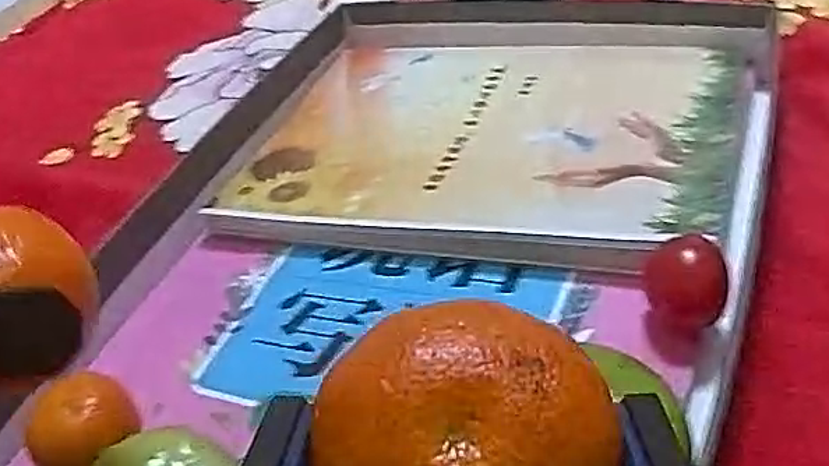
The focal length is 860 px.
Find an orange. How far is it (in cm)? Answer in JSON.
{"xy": [466, 426], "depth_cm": 10.2}
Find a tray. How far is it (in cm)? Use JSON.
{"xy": [211, 268], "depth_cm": 32.8}
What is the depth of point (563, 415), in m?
0.105
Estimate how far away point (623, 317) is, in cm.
26.6
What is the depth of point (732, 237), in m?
0.267
